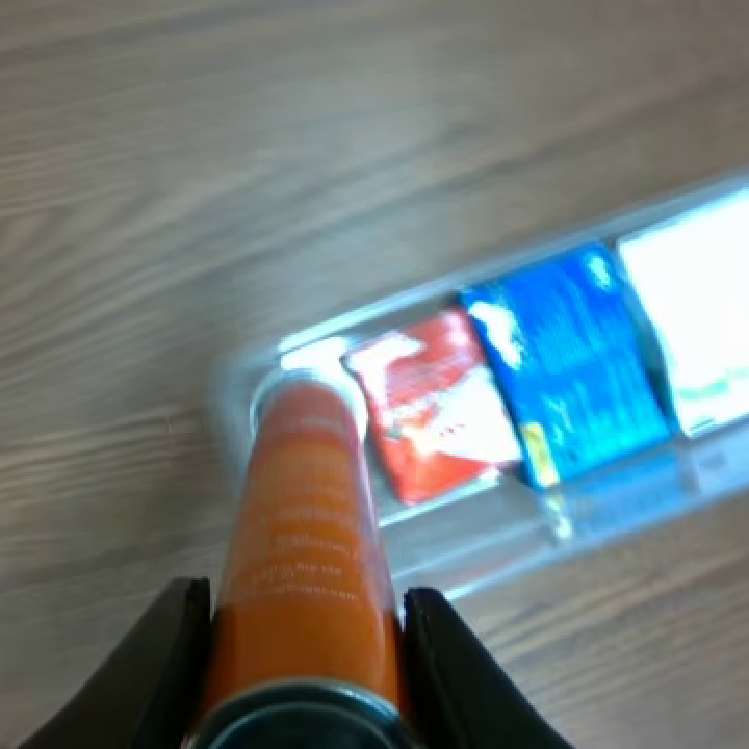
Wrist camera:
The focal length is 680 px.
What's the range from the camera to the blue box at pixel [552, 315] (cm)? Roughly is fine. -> Around 36 cm
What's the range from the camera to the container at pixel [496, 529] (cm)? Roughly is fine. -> Around 40 cm
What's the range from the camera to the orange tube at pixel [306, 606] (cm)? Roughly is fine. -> Around 9 cm
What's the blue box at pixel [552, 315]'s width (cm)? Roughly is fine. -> Around 8 cm
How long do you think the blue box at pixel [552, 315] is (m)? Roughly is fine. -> Around 0.11 m
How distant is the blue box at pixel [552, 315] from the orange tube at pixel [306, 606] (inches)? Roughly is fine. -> Around 12 in
